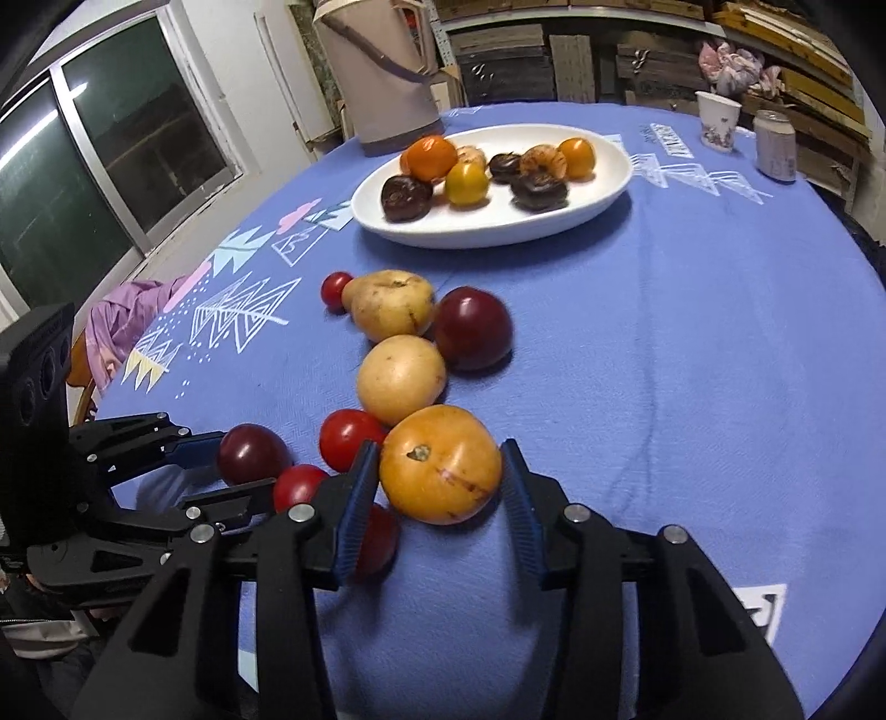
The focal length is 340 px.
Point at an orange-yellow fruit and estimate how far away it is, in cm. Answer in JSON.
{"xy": [441, 461], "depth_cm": 10.2}
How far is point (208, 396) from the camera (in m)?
0.222
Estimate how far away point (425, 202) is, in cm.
27.1
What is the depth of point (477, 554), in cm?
11.6
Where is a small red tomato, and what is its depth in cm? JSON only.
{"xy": [346, 428], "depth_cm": 14.0}
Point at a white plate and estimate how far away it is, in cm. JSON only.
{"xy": [472, 234], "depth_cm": 19.8}
